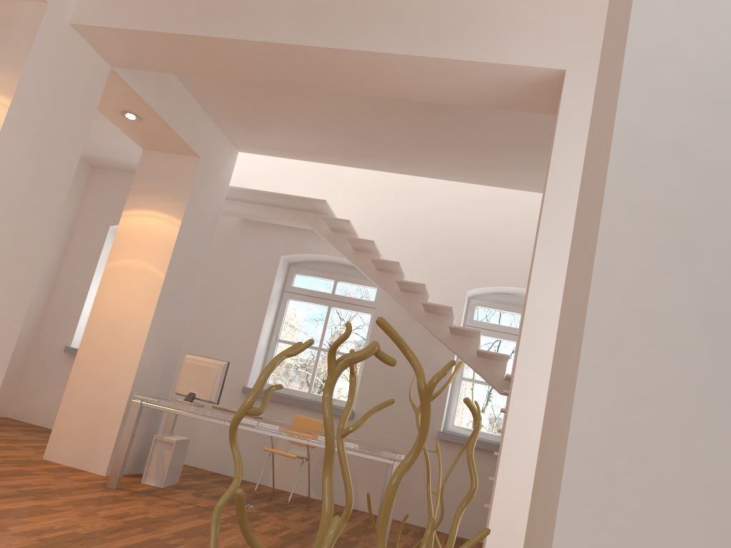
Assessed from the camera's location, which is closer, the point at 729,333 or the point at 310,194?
the point at 729,333

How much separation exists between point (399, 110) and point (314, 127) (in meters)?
1.00

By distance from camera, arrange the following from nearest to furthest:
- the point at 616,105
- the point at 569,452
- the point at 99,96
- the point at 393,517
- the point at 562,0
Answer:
the point at 569,452
the point at 616,105
the point at 562,0
the point at 99,96
the point at 393,517

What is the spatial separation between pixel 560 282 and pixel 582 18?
1509mm

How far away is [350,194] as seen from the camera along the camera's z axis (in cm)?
779

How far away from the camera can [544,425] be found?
96 cm

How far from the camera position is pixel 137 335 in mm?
5698

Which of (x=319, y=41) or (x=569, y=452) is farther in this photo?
(x=319, y=41)

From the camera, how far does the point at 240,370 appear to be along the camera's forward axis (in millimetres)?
7455

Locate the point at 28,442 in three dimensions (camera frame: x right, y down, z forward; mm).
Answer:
(-3336, 1673, 6275)

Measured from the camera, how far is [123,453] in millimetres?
5019

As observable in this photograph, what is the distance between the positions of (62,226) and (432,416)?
209 inches

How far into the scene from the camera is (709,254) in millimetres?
684

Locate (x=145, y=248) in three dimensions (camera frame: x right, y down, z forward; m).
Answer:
(-2.06, -0.24, 5.91)

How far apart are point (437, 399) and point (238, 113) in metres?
3.66

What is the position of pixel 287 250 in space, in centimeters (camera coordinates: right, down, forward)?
(-96, -28, 774)

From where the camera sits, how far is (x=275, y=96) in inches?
212

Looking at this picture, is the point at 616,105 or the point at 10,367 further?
the point at 10,367

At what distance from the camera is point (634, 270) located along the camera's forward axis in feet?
2.28

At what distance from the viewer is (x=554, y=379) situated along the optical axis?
36.7 inches

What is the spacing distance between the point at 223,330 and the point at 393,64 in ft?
15.5

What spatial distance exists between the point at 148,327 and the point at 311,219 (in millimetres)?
2205

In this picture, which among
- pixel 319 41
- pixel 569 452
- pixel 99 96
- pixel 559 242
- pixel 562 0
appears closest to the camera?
pixel 569 452
